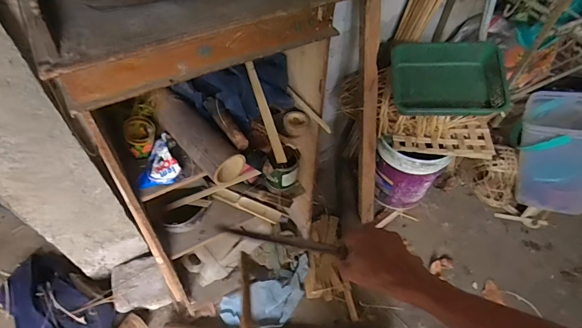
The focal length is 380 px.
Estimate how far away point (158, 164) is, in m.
0.851
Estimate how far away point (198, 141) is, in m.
0.859
